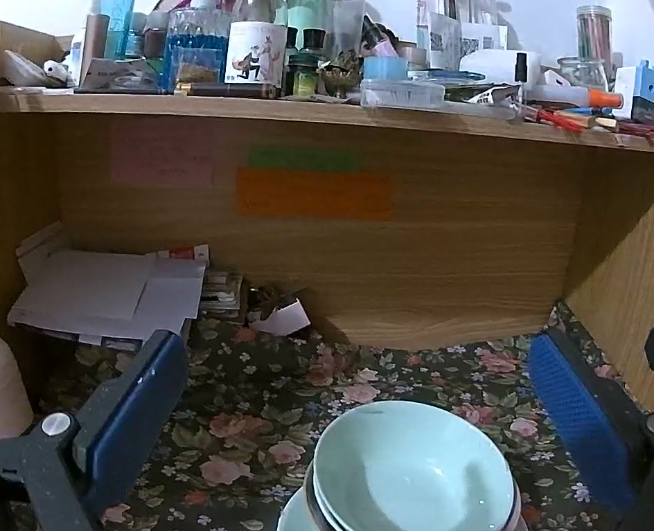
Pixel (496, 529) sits 22.6 cm from the camera.
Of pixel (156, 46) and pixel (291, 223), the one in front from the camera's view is pixel (156, 46).
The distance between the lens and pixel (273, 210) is 54.5 cm.
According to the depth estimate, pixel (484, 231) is 58.5 cm from the camera.
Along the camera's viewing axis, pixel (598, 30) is 42.6 cm out.
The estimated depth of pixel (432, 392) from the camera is 52.2 cm.
